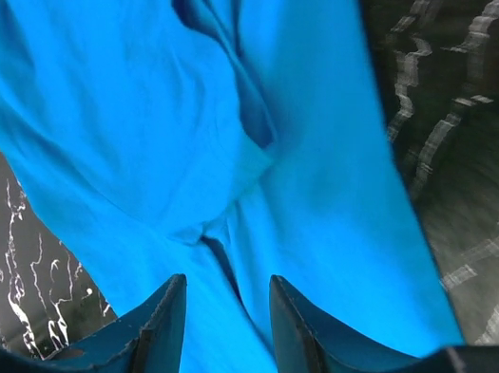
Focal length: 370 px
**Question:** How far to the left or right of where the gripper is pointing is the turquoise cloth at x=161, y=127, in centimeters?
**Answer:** Left: 3.6 cm.

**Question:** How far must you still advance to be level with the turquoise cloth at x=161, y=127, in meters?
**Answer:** 0.091 m.

